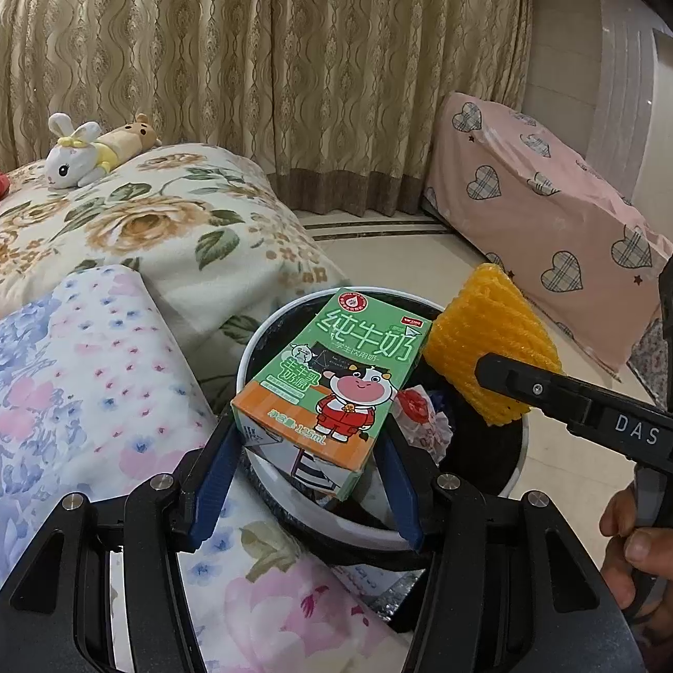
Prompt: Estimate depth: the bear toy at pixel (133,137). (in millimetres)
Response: The depth is 631 millimetres.

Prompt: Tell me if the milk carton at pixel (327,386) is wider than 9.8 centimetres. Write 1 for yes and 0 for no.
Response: 0

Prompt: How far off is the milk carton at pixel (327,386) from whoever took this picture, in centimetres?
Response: Maybe 10.6 centimetres.

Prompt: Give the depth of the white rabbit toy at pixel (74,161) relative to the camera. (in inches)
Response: I'd say 19.1 inches.

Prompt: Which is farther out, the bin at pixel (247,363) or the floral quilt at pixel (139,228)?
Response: Probably the floral quilt.

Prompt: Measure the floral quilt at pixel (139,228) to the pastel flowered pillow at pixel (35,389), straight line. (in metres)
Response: approx 0.258 metres

